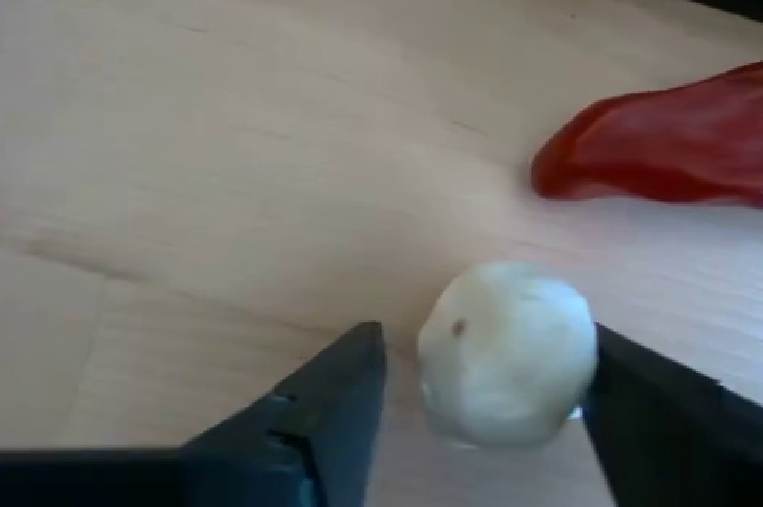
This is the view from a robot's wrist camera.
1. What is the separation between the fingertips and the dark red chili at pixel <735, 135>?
Around 7 cm to the dark red chili at pixel <735, 135>.
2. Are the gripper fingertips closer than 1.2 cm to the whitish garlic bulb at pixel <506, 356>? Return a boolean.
false
